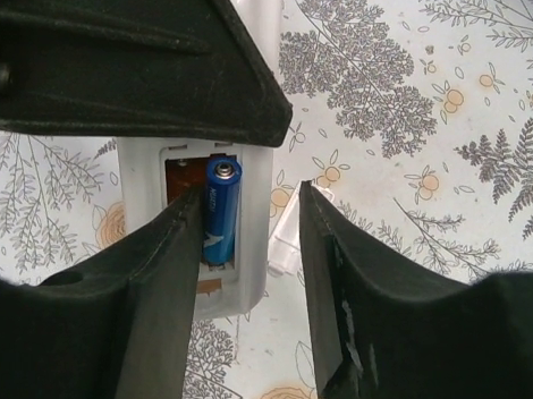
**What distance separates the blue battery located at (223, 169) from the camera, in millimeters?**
132 mm

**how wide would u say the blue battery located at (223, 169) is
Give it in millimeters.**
10 mm

